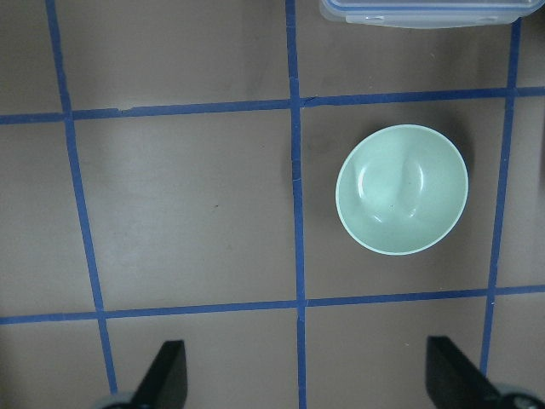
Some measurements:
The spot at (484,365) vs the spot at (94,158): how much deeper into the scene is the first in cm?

approx. 8.0 cm

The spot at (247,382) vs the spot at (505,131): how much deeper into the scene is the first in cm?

approx. 7.0 cm

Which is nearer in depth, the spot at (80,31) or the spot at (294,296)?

the spot at (80,31)

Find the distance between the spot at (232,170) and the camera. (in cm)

approx. 44.4 cm

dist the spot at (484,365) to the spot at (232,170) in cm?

approx. 41.2 cm

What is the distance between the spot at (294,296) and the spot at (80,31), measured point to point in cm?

approx. 37.4 cm

